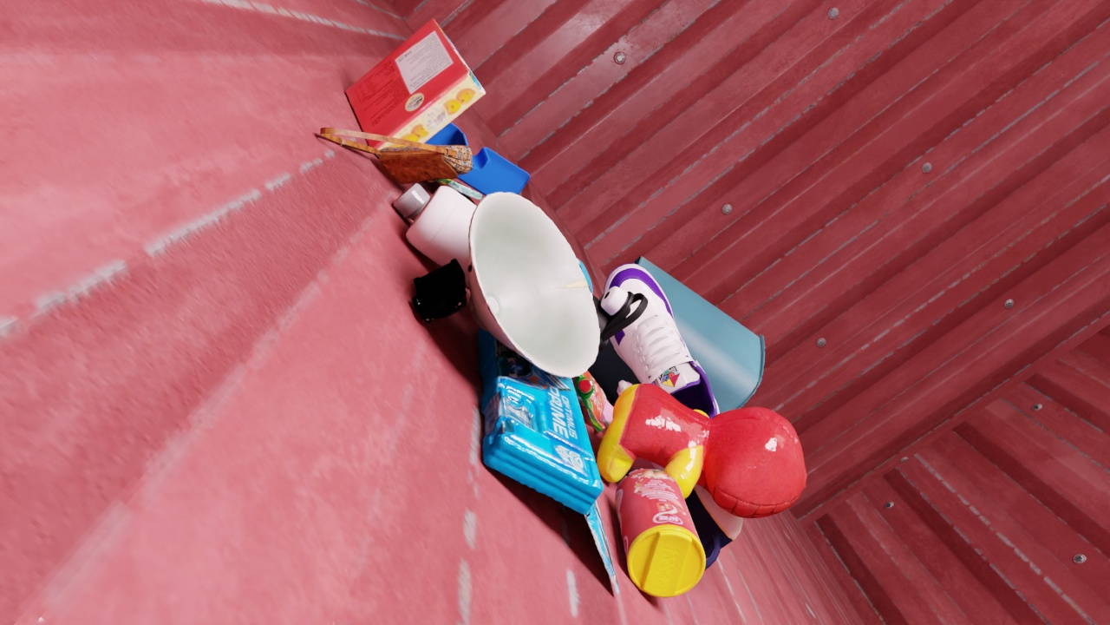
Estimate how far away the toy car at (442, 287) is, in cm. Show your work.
Edges: (411, 307), (465, 280)
True size ≈ 5.1 cm
Apparent size = √((465 - 411)² + (307 - 280)²) = 60 px
Focal length ≈ 800 px
Distance = focal length · true size / apparent size = 800 · 5.1 / 60 = 68.0 cm
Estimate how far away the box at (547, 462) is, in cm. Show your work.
Edges: (479, 332), (617, 592)
True size ≈ 25.3 cm
Apparent size = √((617 - 479)² + (592 - 332)²) = 294 px
Distance = focal length · true size / apparent size = 800 · 25.3 / 294 = 68.8 cm
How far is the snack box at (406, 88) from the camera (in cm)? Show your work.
Edges: (360, 130), (458, 50)
True size ≈ 14.9 cm
Apparent size = √((458 - 360)² + (130 - 50)²) = 127 px
Distance = focal length · true size / apparent size = 800 · 14.9 / 127 = 93.9 cm
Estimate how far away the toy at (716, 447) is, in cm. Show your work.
Edges: (609, 425), (807, 476)
True size ≈ 21.6 cm
Apparent size = √((807 - 609)² + (476 - 425)²) = 204 px
Distance = focal length · true size / apparent size = 800 · 21.6 / 204 = 84.7 cm
